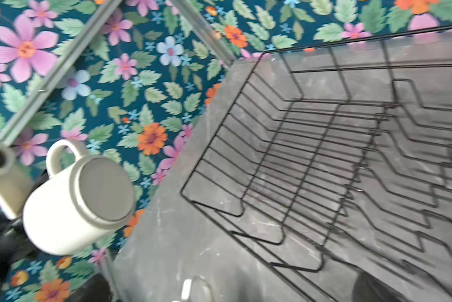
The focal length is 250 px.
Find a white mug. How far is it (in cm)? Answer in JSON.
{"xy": [81, 204], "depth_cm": 24.3}
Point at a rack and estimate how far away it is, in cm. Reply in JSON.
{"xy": [383, 159], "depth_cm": 37.7}
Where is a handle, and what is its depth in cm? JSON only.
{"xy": [81, 153], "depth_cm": 27.6}
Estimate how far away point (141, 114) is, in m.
0.802
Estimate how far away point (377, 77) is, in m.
0.459
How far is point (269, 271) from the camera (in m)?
0.409
